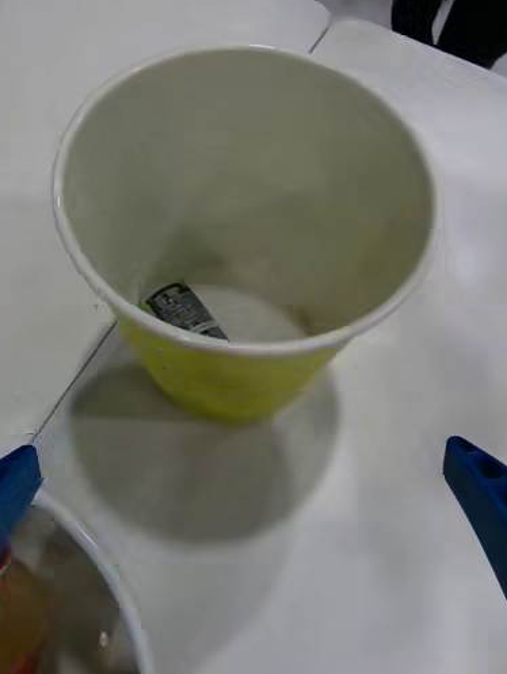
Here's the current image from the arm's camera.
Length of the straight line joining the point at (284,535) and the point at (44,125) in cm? 49.0 centimeters.
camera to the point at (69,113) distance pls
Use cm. 58.4 centimeters.
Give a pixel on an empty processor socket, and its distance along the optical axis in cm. I can't find the empty processor socket in this picture.
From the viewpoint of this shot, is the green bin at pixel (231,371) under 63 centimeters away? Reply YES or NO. YES.
